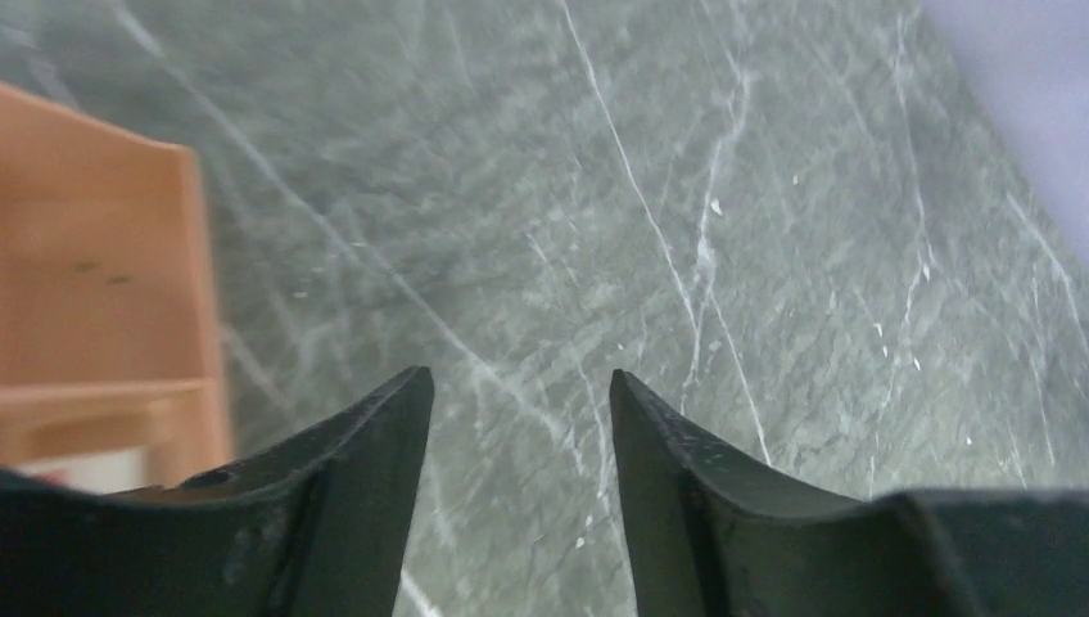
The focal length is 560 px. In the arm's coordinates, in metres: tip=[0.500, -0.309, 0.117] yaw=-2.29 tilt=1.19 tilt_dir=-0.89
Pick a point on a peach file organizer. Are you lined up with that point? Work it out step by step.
Peach file organizer: at (114, 420)
Spot straight below the gripper: (435, 410)
Offset right in the picture ≈ -0.114 m
Offset up in the picture ≈ -0.011 m
Picture right, in the arm's axes = (cos(yaw), sin(yaw)) = (cos(-2.29), sin(-2.29)) = (-0.659, -0.752)
Picture up, in the arm's axes = (-sin(yaw), cos(yaw)) = (0.752, -0.659)
Move = offset right × picture right + offset up × picture up = -0.114 × (-0.659, -0.752) + (-0.011) × (0.752, -0.659) = (0.067, 0.093) m
Goal = tip + move = (0.500, -0.309) + (0.067, 0.093) = (0.567, -0.216) m
Length of the move = √(0.067² + 0.093²) = 0.115 m
Lined up (within 0.02 m)? 0.115 ≥ 0.02, so no
